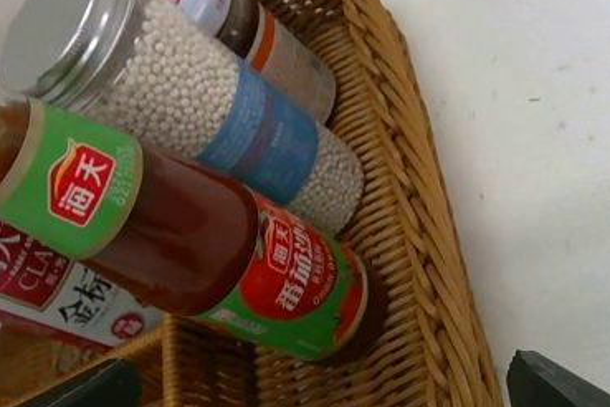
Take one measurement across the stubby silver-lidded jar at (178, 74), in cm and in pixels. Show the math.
Actual span: about 14.9 cm
Edge pixels: (24, 4), (356, 155)
Span in the image = sqrt((356 - 24)^2 + (155 - 4)^2) = 365 px
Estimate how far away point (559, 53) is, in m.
0.285
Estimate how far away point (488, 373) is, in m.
0.238
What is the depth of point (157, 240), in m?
0.196
